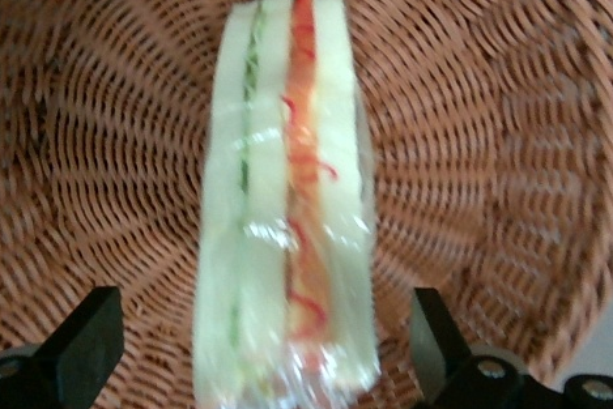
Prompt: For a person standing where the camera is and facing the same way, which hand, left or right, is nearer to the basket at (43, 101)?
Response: left

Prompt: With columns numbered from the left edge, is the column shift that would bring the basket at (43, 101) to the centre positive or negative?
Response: positive

